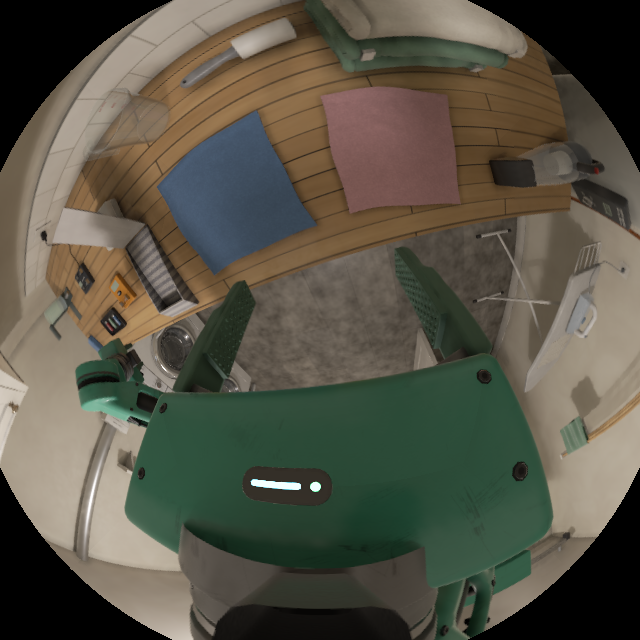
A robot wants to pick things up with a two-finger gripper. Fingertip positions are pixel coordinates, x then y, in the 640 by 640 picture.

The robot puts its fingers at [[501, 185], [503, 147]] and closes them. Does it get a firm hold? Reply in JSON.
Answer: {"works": false, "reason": "slips"}

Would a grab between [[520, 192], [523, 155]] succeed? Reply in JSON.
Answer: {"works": true}

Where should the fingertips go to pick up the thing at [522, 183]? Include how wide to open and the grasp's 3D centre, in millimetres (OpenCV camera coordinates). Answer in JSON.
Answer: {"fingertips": [[514, 153], [522, 190]], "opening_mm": 83, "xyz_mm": [403, -300, 214]}

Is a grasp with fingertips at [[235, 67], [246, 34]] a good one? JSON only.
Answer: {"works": true}

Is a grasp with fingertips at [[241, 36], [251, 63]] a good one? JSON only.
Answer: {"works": true}

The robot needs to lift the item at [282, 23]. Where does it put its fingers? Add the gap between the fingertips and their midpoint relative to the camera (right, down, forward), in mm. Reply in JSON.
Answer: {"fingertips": [[229, 42], [250, 65]], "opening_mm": 86, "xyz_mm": [-138, -458, 127]}

